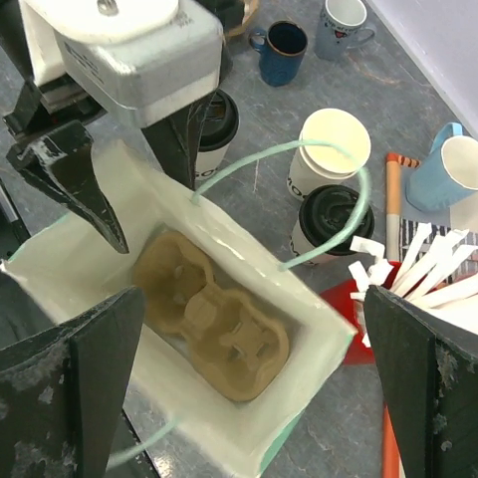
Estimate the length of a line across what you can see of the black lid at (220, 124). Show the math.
Real size ≈ 6.8 cm
Endpoints: (215, 149), (228, 94)
Size in pixels = √((228 - 215)² + (149 - 94)²) = 57 px
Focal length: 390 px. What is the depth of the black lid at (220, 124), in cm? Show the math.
Distance = focal length · real size / size in pixels = 390 · 6.8 / 57 = 46.5 cm
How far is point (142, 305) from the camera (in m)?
0.15
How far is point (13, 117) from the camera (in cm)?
20.9
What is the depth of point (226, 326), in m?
0.43
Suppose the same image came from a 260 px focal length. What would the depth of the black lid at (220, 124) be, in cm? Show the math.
Distance = focal length · real size / size in pixels = 260 · 6.8 / 57 = 31.0 cm
